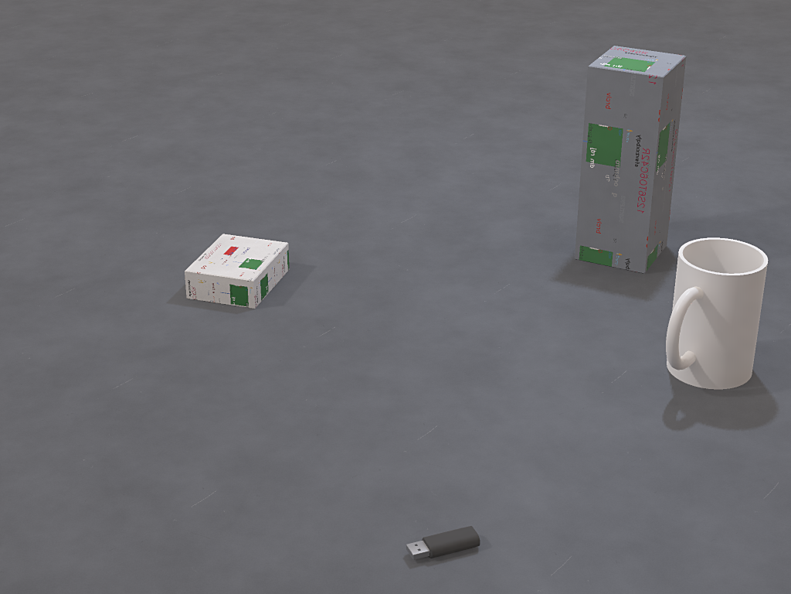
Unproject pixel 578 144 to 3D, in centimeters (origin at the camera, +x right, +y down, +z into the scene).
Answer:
(21.5, -17.8, 156.6)

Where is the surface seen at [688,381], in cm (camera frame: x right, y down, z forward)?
(23.7, 6.8, 108.1)

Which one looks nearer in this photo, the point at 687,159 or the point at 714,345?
the point at 714,345

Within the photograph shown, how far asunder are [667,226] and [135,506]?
615 mm

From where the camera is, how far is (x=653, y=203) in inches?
48.65

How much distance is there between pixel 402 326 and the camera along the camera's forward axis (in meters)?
1.168

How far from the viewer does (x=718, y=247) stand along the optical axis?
1.090 m

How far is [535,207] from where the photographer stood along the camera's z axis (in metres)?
1.400

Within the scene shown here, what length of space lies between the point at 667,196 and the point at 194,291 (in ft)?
1.491

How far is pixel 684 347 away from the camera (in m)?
1.073

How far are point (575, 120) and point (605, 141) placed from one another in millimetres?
424

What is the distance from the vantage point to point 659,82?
1176 mm

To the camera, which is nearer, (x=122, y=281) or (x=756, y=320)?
(x=756, y=320)

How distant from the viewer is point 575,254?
1.286 metres

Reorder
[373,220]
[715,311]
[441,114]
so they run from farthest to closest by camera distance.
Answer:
[441,114] > [373,220] > [715,311]

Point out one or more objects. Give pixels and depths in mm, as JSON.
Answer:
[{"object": "USB stick", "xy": [444, 543], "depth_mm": 882}, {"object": "mug", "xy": [715, 312], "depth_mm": 1044}]

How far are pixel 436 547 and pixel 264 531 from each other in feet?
0.393

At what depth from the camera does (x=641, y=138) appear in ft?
3.955
